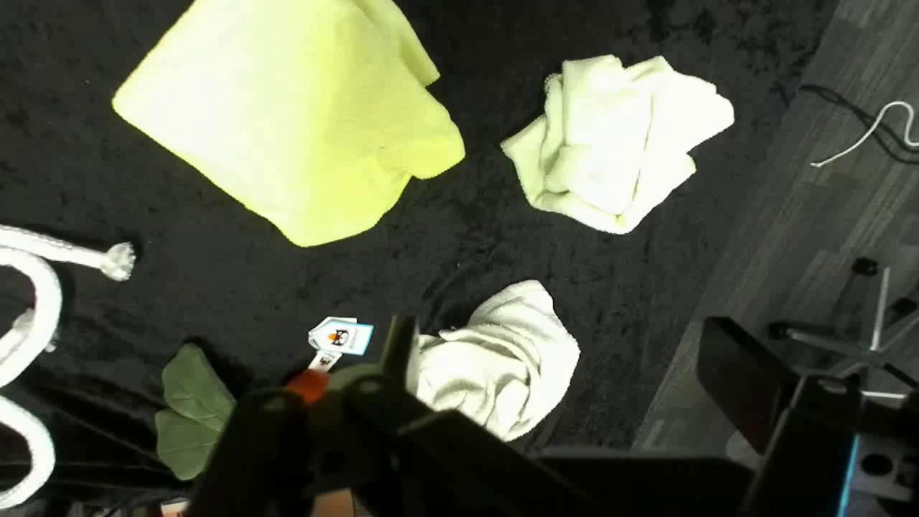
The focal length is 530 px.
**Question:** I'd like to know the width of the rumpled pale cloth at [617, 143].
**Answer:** About 5.1 inches, judging by the image.

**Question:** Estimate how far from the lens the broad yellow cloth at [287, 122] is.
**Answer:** Depth: 13.5 inches.

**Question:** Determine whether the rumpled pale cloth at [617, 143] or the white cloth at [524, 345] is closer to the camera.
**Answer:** the rumpled pale cloth

